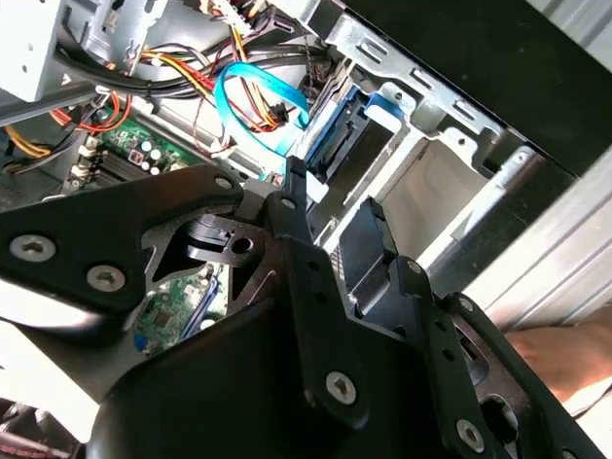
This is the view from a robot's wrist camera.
**Question:** I'm trying to figure out if the spot at (223, 90) or the spot at (274, 395) is closer to the camera. Which?
**Answer:** spot at (274, 395)

**Question:** I'm trying to figure out if the spot at (189, 130) or the spot at (451, 255) is closer to the camera. Which?
**Answer:** spot at (451, 255)

**Question:** I'm trying to figure out if the spot at (98, 393) or the spot at (591, 389) is closer to the camera. Which?
**Answer:** spot at (98, 393)

**Question:** What distance is the spot at (440, 378) from the camera at (centimeters)? Number only.
**Answer:** 7.8

